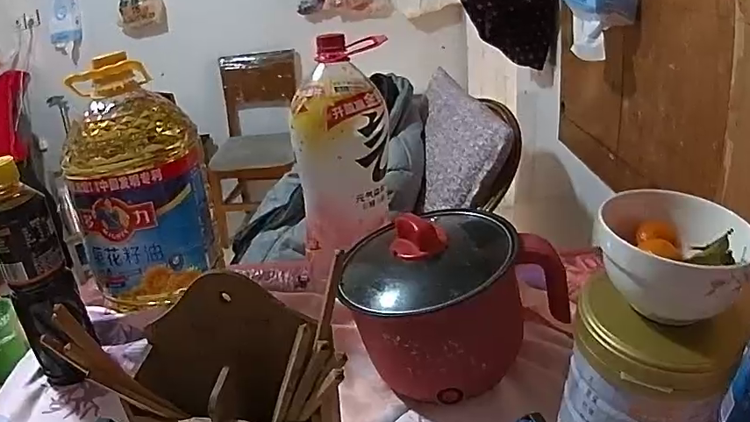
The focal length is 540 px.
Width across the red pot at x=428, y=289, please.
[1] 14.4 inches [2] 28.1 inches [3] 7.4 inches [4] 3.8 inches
[3]

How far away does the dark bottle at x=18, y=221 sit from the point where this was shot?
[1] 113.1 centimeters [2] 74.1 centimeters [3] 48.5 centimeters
[3]

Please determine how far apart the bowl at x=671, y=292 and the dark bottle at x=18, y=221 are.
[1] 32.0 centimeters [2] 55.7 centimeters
[2]

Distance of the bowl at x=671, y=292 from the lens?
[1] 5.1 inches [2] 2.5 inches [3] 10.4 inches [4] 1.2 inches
[3]

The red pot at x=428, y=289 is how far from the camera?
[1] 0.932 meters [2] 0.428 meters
[2]

